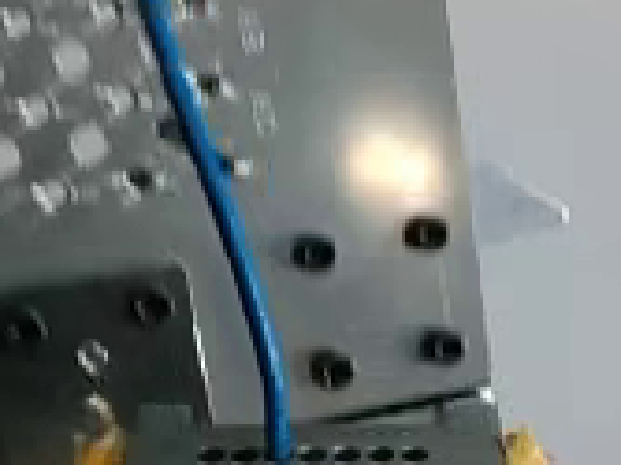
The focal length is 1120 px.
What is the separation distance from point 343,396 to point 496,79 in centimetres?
10.0

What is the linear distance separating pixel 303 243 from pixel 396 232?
0.024 metres

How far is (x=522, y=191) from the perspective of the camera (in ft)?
0.986

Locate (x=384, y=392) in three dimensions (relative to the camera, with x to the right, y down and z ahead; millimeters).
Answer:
(19, 41, 284)

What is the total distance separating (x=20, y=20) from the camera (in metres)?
0.258

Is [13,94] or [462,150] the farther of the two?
[462,150]

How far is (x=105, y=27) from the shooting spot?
263mm

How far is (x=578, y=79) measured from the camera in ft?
1.061

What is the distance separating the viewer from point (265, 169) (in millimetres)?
273

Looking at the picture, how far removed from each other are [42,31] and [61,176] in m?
0.033

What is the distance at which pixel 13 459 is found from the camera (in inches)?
10.23

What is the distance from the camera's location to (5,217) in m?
0.260

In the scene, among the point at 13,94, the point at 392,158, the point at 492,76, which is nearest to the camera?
the point at 13,94

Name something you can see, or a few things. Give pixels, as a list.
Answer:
- blue cable [221,191]

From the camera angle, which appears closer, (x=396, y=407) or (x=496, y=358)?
(x=396, y=407)

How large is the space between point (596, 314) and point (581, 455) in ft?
0.143

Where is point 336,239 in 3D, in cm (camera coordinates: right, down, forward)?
(0.6, 0.2, 27.8)

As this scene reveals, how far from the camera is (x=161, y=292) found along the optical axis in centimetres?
26.2
